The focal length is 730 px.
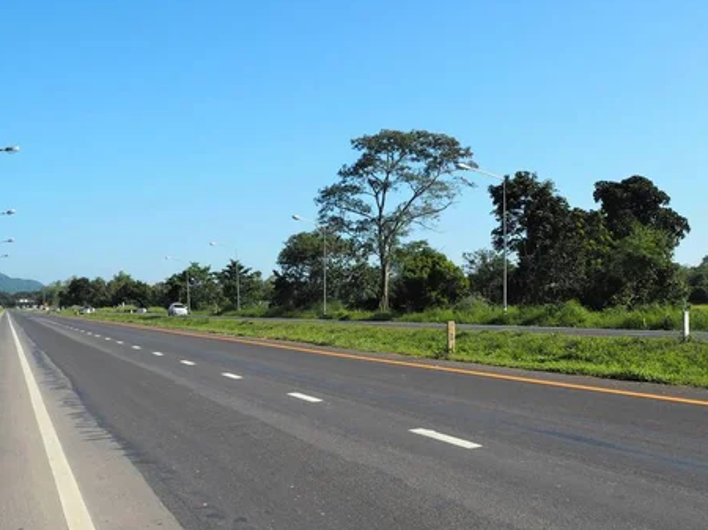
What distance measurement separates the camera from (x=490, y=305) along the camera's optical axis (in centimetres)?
5451

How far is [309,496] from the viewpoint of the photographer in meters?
6.30

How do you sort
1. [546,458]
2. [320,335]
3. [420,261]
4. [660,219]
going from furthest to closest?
[660,219]
[420,261]
[320,335]
[546,458]

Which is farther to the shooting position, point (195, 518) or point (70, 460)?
point (70, 460)

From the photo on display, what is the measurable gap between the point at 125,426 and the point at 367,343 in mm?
16964

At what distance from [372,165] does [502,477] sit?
195 feet

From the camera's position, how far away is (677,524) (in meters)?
5.24

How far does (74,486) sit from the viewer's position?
6.93 metres

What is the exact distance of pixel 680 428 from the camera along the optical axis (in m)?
8.88

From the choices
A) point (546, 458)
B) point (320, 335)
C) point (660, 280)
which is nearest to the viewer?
point (546, 458)

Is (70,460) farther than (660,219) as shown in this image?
No

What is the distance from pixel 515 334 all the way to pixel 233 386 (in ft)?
40.2

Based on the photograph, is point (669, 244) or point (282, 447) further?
point (669, 244)

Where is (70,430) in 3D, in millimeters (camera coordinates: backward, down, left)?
(-10133, 2332, 4009)

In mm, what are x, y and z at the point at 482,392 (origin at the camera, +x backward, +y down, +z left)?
(-12662, 2220, -2231)

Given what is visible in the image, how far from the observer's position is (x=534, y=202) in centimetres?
6482

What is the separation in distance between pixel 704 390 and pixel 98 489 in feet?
32.5

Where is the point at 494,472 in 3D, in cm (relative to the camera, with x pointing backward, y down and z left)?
(-691, 198, -134)

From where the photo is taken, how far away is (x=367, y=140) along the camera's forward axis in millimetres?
64892

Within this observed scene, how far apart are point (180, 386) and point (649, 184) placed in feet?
232

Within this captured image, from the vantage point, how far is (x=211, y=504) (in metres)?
6.18

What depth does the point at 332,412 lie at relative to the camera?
35.4 feet

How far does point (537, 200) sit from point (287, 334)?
37169mm
